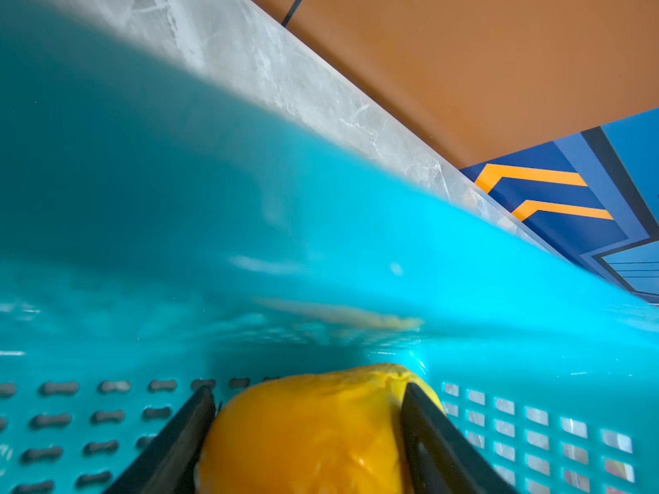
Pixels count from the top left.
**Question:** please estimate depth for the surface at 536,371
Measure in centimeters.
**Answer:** 14.4 centimeters

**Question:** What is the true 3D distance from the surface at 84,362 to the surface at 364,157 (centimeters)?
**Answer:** 16.3 centimeters

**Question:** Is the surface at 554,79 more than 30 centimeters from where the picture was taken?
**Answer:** no

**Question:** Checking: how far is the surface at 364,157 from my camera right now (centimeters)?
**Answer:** 17.7 centimeters

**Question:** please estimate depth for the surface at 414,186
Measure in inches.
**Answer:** 8.1 inches

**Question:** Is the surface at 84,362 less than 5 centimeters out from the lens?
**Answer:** no

